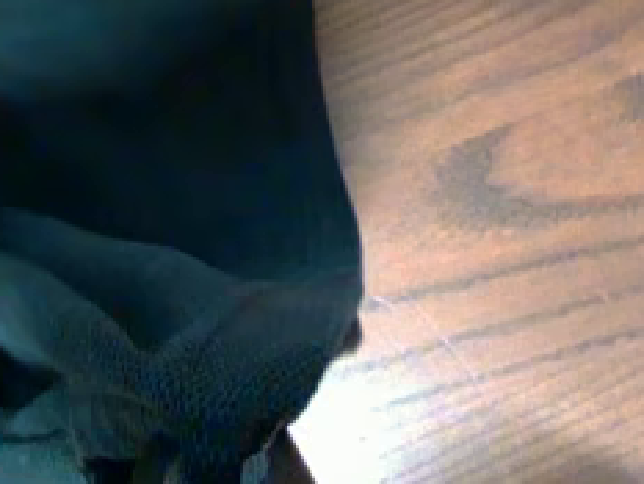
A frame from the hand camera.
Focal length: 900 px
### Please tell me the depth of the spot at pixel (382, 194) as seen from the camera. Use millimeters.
367

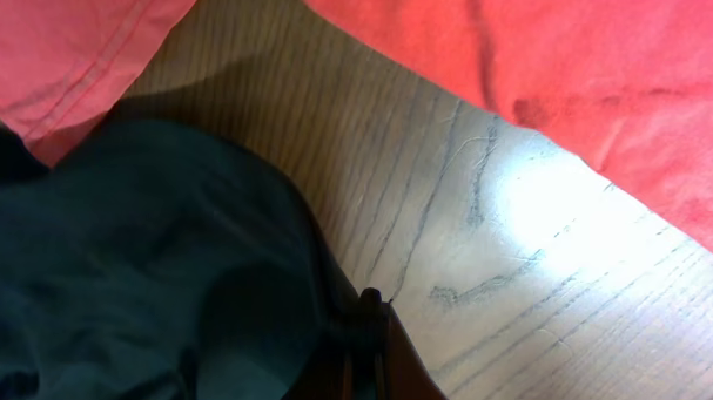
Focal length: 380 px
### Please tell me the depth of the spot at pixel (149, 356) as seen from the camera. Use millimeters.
246

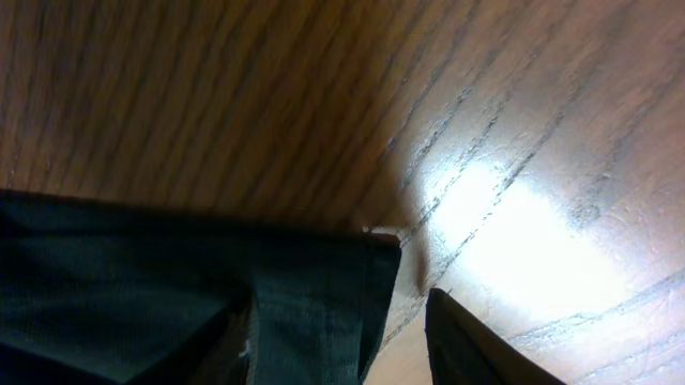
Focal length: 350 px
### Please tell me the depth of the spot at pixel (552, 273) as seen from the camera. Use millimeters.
98

